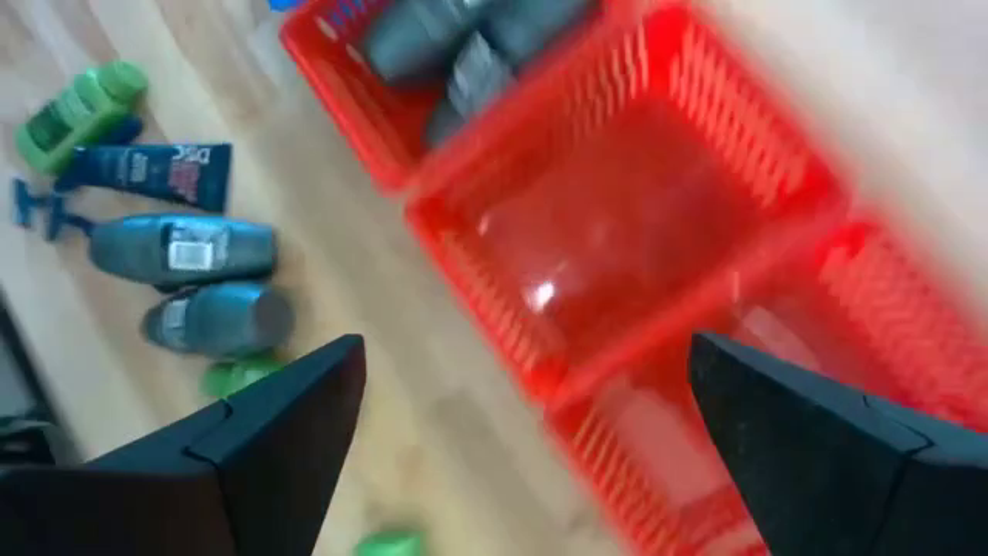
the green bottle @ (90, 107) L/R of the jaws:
left
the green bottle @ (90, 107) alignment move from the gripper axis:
left by 0.280 meters / up by 0.045 meters
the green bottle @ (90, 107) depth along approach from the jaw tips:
0.256 meters
